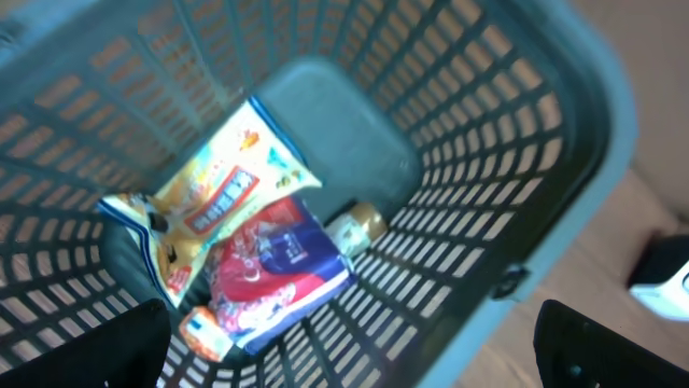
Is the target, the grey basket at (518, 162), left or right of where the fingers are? Right.
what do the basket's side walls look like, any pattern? The sides have rows of slotted openings forming a grid pattern.
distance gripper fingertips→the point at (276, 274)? 0.224 meters.
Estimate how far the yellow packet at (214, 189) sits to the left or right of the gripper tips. 0.142 meters left.
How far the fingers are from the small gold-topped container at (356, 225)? 0.304 meters.
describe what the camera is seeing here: A wrist or gripper camera looks down into a slatted plastic basket holding a couple of colourful packets and a small container, with dark gripper fingers at the bottom edges.
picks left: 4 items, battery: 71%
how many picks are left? 4 items
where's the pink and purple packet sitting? It's inside the basket, next to the cream and yellow packet.
